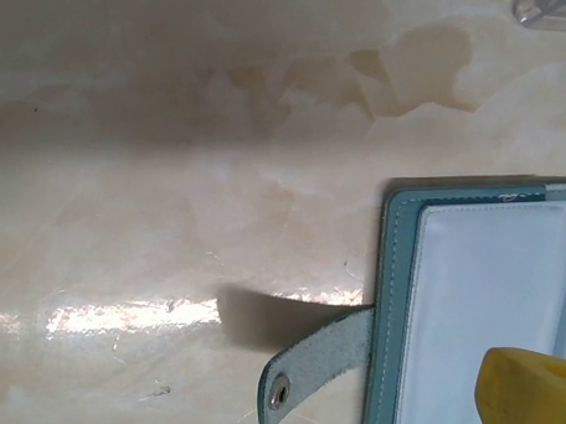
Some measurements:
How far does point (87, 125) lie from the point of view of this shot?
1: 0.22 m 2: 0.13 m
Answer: 2: 0.13 m
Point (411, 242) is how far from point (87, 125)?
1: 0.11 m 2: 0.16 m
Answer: 1: 0.11 m
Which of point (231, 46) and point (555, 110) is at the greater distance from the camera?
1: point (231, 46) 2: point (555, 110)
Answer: 2: point (555, 110)
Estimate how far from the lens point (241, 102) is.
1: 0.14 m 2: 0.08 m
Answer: 1: 0.14 m
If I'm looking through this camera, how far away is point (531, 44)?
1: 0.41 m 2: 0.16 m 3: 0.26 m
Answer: 2: 0.16 m
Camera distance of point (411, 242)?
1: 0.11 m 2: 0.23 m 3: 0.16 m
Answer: 3: 0.16 m
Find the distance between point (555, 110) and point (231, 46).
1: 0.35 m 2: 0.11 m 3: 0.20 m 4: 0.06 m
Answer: 2: 0.11 m
